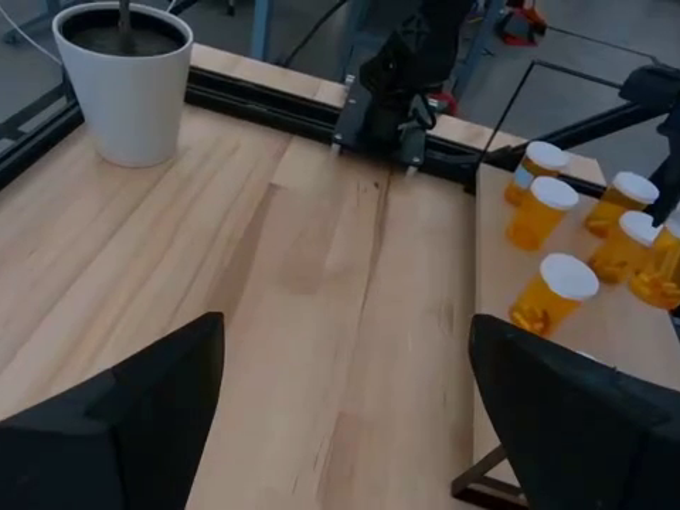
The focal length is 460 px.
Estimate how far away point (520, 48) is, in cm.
376.0
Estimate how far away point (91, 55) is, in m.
0.424
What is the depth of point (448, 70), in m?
0.536
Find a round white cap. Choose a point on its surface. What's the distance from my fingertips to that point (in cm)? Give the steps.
Where the fingertips would meet: pixel (357, 339), depth ≈ 11.0 cm
Round white cap: pixel (568, 275), depth ≈ 37.0 cm
Ahead = object depth - fingertip depth = 37.0 - 11.0 = 26.0 cm
Right of the fingertips ≈ 19.6 cm
Down from the fingertips ≈ -0.6 cm
Total distance = √(ahead² + right² + down²) = √(26.0² + 19.6² + (-0.6)²) = 32.6 cm
